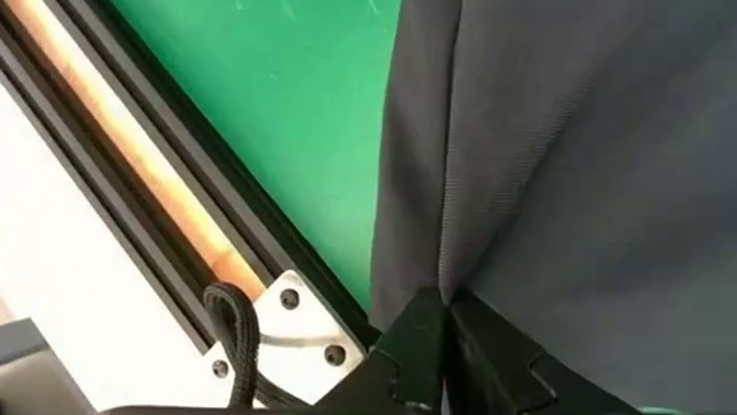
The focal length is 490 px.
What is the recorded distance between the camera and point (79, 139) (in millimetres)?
258

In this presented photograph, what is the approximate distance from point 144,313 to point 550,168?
0.703 ft

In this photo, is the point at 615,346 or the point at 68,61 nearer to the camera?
the point at 615,346

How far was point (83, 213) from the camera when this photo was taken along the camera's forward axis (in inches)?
10.55

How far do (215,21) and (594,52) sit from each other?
0.169 metres

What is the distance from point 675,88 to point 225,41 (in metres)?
0.188

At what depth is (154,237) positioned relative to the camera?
24.7cm

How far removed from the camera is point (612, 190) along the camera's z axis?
0.166 meters

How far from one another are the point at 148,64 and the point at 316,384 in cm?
17.6

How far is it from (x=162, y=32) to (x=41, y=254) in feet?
0.484

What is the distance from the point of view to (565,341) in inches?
6.99

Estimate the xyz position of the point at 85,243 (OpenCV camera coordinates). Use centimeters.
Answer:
(-15.5, 2.0, 27.0)

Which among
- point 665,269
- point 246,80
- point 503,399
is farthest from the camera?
point 246,80

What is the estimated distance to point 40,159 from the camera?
0.906 feet

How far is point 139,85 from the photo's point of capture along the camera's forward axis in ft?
0.797

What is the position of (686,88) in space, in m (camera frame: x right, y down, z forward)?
(0.105, -0.040, 0.159)

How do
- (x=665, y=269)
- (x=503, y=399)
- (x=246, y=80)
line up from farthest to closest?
(x=246, y=80), (x=665, y=269), (x=503, y=399)

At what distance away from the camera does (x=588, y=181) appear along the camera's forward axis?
0.545 feet

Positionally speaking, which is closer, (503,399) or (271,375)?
(503,399)

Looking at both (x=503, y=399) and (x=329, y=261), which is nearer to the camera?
(x=503, y=399)

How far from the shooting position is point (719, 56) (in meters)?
0.156

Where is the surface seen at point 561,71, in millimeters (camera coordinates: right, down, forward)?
(59, -42, 150)

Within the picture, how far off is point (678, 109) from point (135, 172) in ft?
0.801
